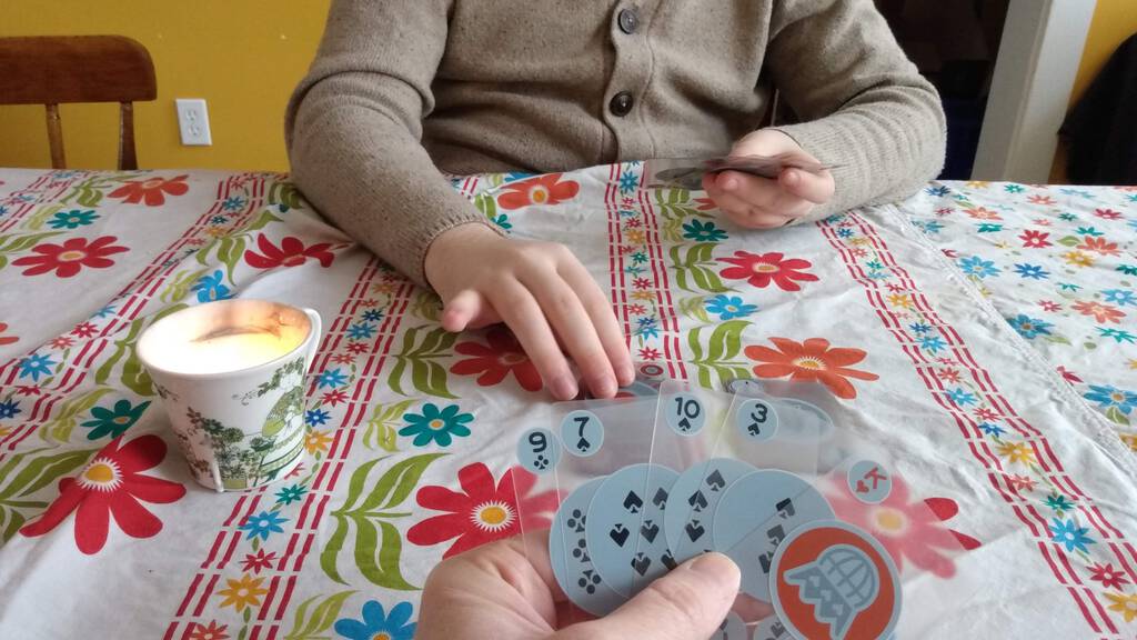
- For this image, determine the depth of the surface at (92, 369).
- 60.5 cm or so.
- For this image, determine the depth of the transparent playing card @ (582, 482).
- 42.7 cm or so.
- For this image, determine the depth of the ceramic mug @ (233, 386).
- 49.0 cm or so.
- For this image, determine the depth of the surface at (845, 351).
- 63.1 cm or so.
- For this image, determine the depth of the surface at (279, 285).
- 70.4 cm or so.
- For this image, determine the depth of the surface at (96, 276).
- 72.1 cm or so.
